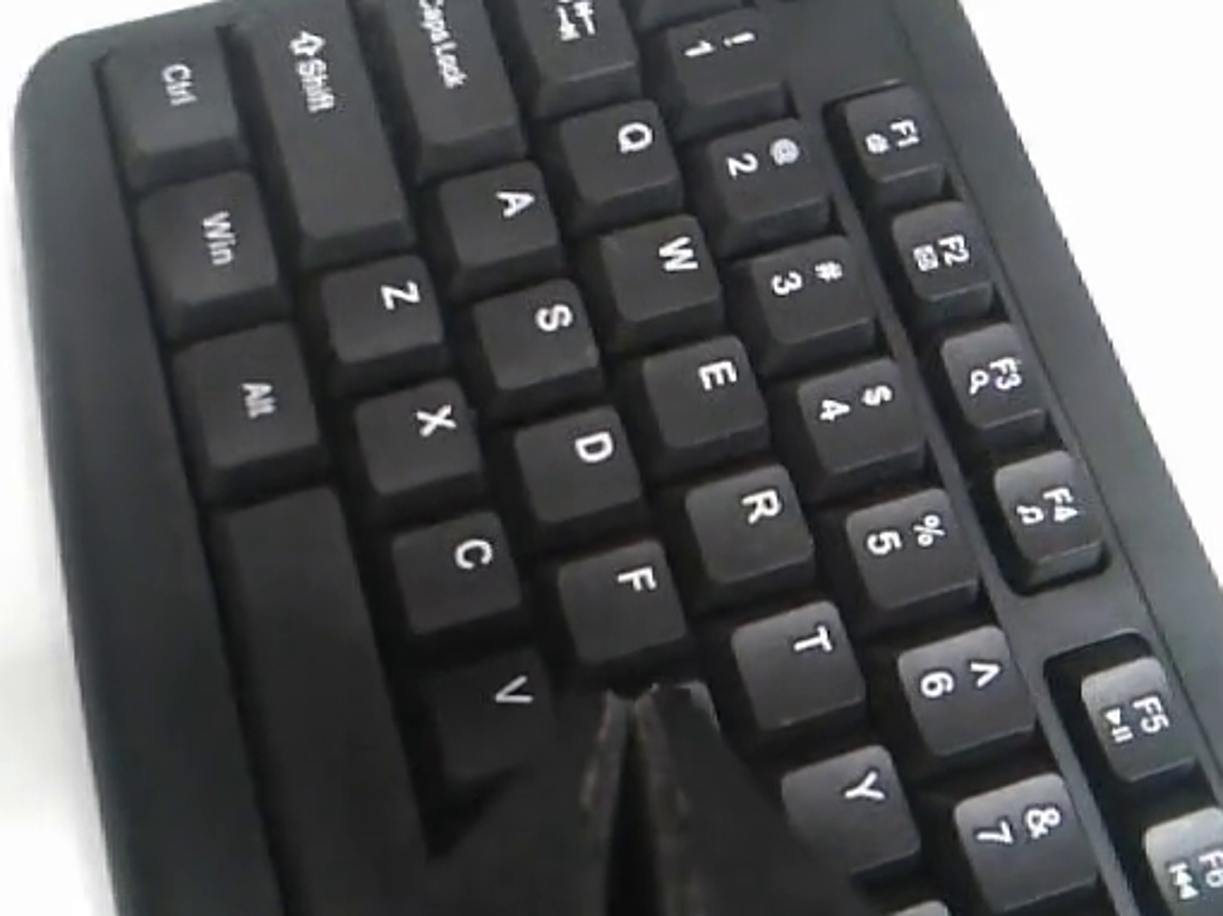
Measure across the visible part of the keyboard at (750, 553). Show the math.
Actual size: about 15.2 cm
Opposite edges: (63, 553), (1202, 553)
Apparent size = 1202 - 63 = 1139 px
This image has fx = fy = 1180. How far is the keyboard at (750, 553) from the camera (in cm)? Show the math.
Distance from the camera = focal length * actual size / apparent size = 1180 * 15.2 / 1139 = 15.7 cm
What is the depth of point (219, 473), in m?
0.16
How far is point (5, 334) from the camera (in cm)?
17.8
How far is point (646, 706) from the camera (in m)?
0.11
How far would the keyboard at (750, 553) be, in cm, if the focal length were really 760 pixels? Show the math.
Distance from the camera = focal length * actual size / apparent size = 760 * 15.2 / 1139 = 10.1 cm
